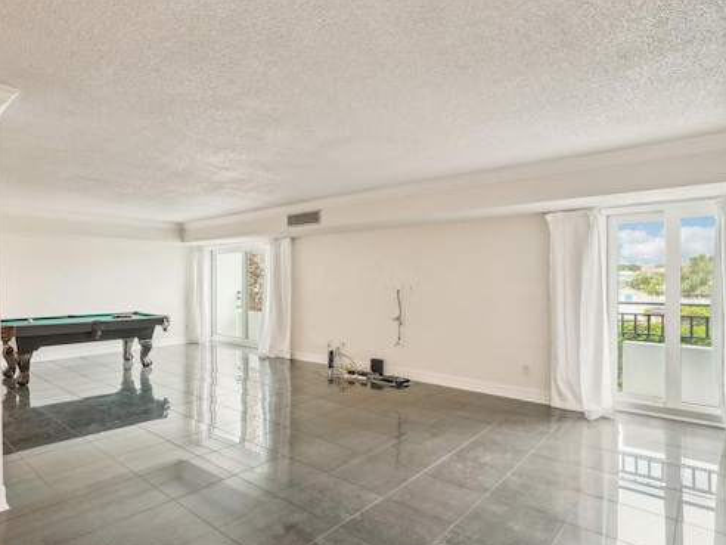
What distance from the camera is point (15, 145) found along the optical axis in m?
3.80

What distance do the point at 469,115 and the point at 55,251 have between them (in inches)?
304

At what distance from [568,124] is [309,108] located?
2027mm

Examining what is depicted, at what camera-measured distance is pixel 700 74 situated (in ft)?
9.15

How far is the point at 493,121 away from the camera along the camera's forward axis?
3502 mm

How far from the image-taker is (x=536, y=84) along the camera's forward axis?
9.42ft

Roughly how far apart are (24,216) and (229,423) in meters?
5.60

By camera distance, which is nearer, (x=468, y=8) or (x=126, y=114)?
(x=468, y=8)

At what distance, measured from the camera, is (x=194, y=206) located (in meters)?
7.06

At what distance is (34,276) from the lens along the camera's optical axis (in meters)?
7.35

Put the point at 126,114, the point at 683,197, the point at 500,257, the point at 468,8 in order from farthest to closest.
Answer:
1. the point at 500,257
2. the point at 683,197
3. the point at 126,114
4. the point at 468,8

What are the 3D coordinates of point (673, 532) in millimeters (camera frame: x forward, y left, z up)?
(2699, -1800, -1518)

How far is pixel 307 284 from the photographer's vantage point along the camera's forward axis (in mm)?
7948

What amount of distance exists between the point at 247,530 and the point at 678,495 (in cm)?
289

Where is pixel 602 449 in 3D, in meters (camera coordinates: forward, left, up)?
(3.97, -2.06, -1.54)

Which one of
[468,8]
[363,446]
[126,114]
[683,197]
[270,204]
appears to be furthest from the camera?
[270,204]

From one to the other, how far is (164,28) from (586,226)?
4.55m

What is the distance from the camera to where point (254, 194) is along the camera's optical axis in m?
6.13

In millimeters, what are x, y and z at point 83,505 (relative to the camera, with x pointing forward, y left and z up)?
(2685, 1811, -1508)

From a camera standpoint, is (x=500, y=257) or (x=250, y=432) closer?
(x=250, y=432)

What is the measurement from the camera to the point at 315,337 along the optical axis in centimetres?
779

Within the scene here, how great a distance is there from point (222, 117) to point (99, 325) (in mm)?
4224

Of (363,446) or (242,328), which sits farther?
(242,328)
